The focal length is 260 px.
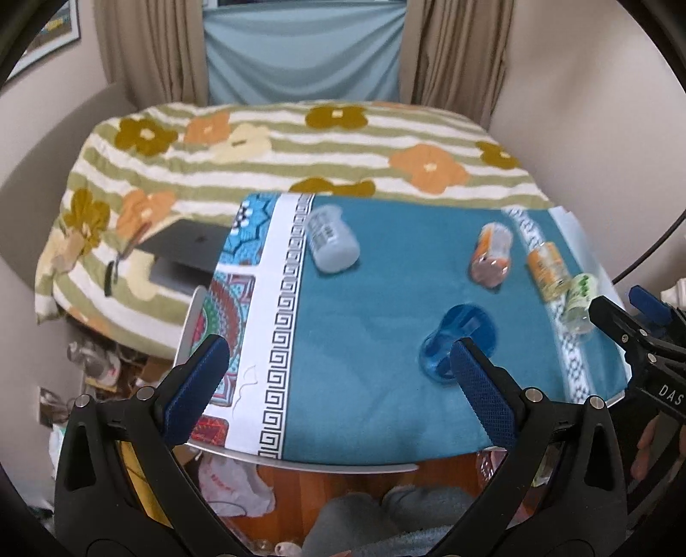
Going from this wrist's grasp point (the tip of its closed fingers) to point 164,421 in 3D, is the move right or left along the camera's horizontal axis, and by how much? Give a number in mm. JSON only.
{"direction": "left", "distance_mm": 51}

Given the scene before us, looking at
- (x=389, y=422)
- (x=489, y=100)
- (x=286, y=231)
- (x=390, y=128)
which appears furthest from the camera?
(x=489, y=100)

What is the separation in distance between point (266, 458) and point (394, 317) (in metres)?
0.230

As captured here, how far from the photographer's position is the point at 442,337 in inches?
10.36

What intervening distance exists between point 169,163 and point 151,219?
0.285 meters

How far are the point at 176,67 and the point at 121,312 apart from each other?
1.258 m

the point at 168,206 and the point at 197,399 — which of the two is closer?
the point at 197,399

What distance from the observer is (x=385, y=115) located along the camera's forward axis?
1012mm

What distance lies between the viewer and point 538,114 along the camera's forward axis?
2.705 feet

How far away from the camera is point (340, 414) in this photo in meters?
0.255

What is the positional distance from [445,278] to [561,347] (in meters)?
0.234

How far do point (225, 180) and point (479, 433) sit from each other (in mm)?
901

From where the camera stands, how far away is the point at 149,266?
22.63 inches

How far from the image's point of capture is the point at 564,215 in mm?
441

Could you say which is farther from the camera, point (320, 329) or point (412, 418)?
point (320, 329)

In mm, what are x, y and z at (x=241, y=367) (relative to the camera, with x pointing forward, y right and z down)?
(281, -118, 123)

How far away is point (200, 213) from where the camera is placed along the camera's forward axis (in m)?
0.696

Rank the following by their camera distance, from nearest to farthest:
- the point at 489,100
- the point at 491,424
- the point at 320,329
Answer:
the point at 491,424 → the point at 320,329 → the point at 489,100

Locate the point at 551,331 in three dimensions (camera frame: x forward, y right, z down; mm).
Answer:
(306, 326, 106)

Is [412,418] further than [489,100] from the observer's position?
No

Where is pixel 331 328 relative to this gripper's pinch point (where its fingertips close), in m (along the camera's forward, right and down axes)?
(0.186, -0.013, 0.044)

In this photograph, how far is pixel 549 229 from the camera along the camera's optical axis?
436mm

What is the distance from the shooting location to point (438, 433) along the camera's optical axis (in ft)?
0.783

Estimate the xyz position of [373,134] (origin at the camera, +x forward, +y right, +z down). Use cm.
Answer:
(92.9, 12.1, -49.9)

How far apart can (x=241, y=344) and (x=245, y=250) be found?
0.147 m

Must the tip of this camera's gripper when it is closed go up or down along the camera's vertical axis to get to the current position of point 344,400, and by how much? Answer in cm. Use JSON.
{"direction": "down", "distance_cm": 11.6}

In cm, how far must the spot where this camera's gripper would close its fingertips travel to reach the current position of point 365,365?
18.2
